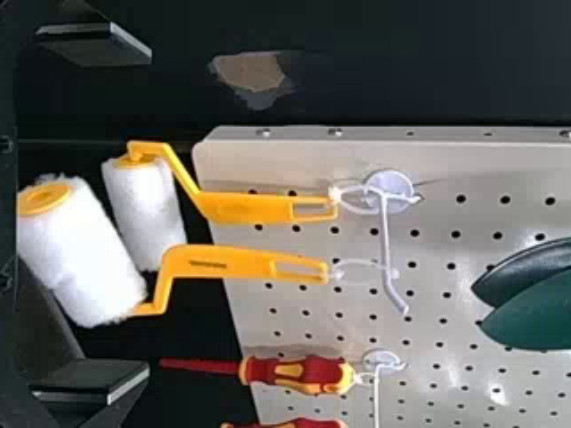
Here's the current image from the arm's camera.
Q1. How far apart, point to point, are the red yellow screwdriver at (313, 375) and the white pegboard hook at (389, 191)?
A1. About 17.6 centimeters

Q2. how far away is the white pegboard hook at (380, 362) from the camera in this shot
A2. About 35.3 centimeters

